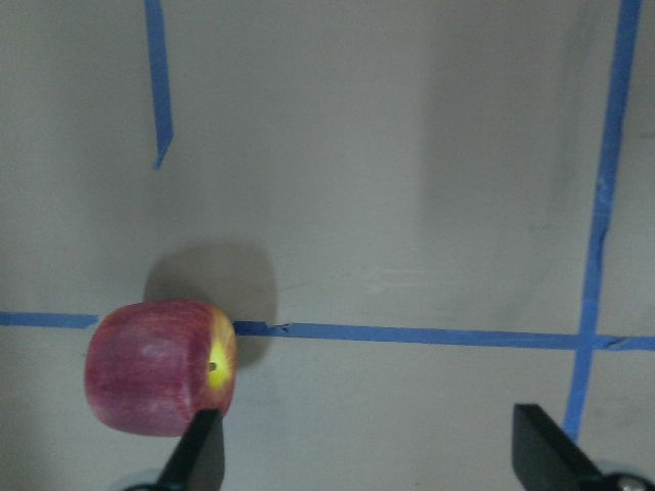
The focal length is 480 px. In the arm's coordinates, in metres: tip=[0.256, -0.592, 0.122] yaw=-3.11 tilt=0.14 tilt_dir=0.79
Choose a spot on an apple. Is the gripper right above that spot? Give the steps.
Apple: at (160, 357)
Going straight down, the gripper lands at: (370, 298)
Error right in the image ≈ -0.104 m
Error up in the image ≈ -0.012 m
Image right, in the arm's axes = (cos(yaw), sin(yaw)) = (cos(-3.11), sin(-3.11)) = (-1.000, -0.032)
Image up, in the arm's axes = (-sin(yaw), cos(yaw)) = (0.032, -1.000)
Move = error right × image right + error up × image up = -0.104 × (-1.000, -0.032) + (-0.012) × (0.032, -1.000) = (0.104, 0.015) m
Goal = tip + move = (0.256, -0.592) + (0.104, 0.015) = (0.360, -0.577) m
Length of the move = √(0.104² + 0.015²) = 0.105 m
Lined up (within 0.02 m)? 0.105 ≥ 0.02, so no
